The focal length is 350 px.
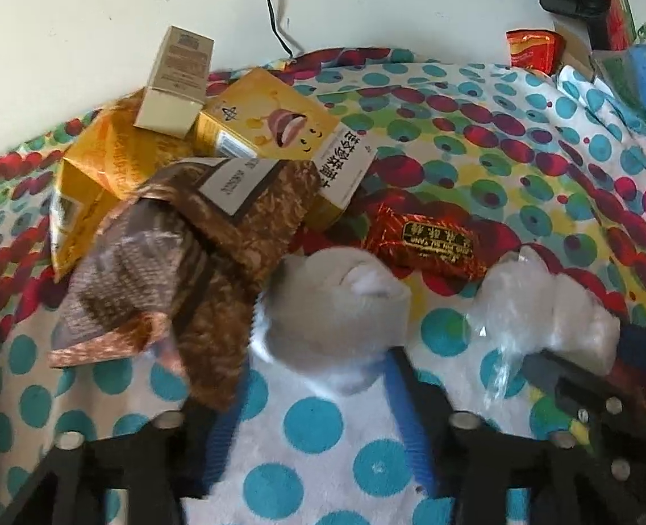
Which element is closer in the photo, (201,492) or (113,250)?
(201,492)

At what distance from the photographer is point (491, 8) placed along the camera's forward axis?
0.258 meters

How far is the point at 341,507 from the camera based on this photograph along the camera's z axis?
11.3 centimetres

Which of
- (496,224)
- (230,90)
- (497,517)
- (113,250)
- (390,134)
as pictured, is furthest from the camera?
(390,134)

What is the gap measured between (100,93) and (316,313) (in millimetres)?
312

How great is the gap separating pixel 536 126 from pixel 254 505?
1.068 ft

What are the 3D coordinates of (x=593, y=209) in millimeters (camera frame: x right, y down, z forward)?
(184, -35, 183)

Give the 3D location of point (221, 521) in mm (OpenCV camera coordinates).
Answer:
(-41, 106, 109)

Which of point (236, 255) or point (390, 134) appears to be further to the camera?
point (390, 134)

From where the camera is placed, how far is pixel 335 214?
161 mm

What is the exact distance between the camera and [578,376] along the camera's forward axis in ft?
0.335

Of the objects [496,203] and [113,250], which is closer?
[113,250]

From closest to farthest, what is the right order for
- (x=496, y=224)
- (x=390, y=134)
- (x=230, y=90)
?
1. (x=230, y=90)
2. (x=496, y=224)
3. (x=390, y=134)

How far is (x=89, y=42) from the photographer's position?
0.212m

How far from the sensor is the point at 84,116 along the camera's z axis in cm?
25.7

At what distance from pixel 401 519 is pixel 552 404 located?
86 millimetres

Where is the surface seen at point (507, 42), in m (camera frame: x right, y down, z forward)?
(0.209, -0.245, 0.293)

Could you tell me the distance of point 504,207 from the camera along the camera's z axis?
0.632ft

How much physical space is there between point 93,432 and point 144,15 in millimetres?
308

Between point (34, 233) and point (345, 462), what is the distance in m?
0.263

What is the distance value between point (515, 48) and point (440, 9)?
10.8 cm

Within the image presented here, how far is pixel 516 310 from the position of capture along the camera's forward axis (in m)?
0.119

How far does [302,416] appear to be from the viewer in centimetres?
13.6
